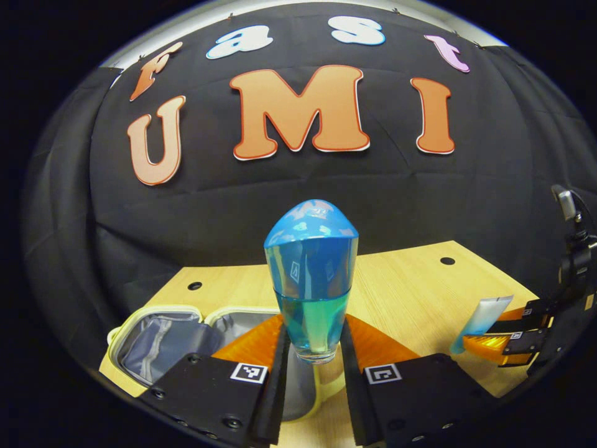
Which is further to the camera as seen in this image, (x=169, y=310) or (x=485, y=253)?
(x=485, y=253)

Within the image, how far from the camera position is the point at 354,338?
0.099 m

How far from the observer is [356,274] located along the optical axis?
56.3 cm

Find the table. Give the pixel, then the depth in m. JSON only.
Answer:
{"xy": [416, 280], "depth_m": 0.469}

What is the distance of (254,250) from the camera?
65.1 centimetres

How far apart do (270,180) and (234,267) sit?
39.1 cm

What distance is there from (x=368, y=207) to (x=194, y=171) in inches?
21.57

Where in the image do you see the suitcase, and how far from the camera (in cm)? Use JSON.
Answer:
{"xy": [168, 339], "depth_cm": 30.9}

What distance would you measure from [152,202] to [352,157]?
2.252 ft

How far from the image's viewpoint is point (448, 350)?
0.219 metres

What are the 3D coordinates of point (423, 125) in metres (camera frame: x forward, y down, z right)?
(0.456, -0.354, 0.377)

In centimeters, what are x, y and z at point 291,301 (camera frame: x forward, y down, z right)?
(9.2, 4.4, -0.4)

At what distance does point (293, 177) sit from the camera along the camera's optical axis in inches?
21.42

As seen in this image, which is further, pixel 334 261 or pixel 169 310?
pixel 169 310

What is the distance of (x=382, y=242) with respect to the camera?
63.1 centimetres

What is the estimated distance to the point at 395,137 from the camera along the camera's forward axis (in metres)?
0.485

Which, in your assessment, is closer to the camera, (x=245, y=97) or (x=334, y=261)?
(x=334, y=261)

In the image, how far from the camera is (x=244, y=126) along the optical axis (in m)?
0.476

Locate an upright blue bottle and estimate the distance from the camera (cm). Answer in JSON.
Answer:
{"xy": [311, 280], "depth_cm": 8.3}

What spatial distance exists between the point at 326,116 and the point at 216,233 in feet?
1.719
